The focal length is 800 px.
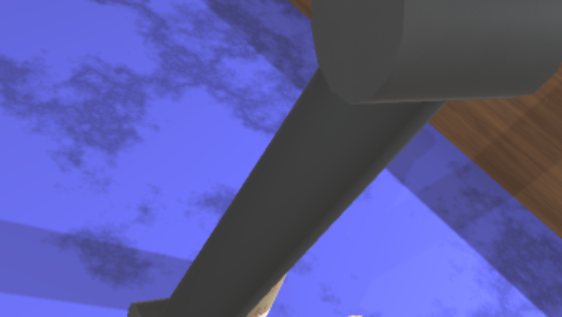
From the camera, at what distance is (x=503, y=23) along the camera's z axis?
23.7 centimetres

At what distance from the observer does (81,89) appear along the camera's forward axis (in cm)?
90.4

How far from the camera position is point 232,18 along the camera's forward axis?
1.068m

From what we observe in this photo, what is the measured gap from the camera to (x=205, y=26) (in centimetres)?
104.1

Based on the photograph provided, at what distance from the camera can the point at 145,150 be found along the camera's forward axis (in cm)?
86.7

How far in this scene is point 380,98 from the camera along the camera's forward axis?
0.243m

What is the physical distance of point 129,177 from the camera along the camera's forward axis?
0.835 m
